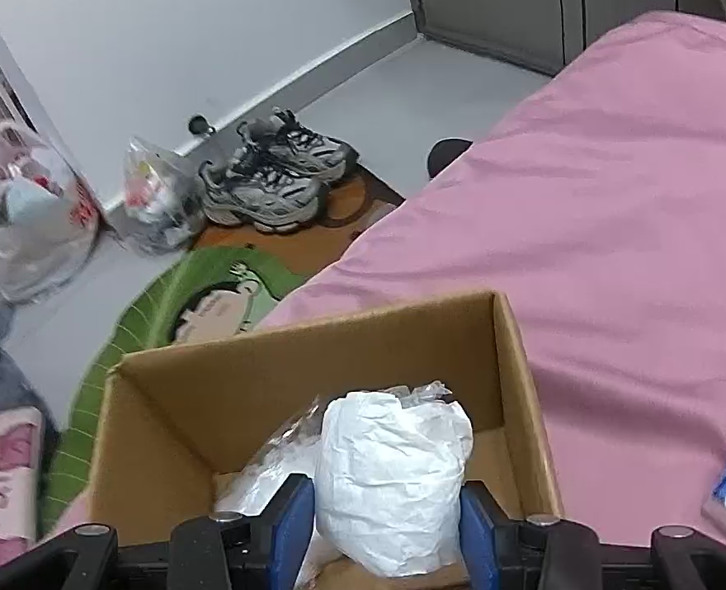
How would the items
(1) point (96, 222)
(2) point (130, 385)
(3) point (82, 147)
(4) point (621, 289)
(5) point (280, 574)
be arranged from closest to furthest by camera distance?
(5) point (280, 574) → (2) point (130, 385) → (4) point (621, 289) → (3) point (82, 147) → (1) point (96, 222)

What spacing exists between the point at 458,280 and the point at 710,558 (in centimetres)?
26.7

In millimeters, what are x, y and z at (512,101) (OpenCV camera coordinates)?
(323, -427, 1278)

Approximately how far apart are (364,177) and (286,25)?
0.442 metres

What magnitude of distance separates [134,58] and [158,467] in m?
1.096

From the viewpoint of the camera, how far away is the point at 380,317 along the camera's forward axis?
223 mm

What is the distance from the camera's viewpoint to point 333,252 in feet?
3.524

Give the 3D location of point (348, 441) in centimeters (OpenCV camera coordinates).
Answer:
(-0.3, 3.3, 13.9)

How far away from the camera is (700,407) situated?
24.8cm

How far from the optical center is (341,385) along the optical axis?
0.248 m

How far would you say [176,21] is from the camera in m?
1.135

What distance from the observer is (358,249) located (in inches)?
15.06

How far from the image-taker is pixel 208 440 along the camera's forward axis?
0.884 ft

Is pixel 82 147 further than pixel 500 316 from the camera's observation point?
Yes

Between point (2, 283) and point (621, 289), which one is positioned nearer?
point (621, 289)

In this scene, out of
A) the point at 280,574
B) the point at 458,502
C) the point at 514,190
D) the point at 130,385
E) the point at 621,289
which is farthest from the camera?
the point at 514,190

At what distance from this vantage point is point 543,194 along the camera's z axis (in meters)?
0.365

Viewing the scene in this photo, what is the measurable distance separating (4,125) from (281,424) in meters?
1.231

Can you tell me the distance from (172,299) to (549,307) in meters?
0.904

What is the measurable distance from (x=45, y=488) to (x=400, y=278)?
0.814 metres

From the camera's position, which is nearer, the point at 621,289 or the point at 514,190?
the point at 621,289

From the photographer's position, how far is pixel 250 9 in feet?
4.037

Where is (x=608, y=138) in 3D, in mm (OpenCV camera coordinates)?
(163, -108, 381)
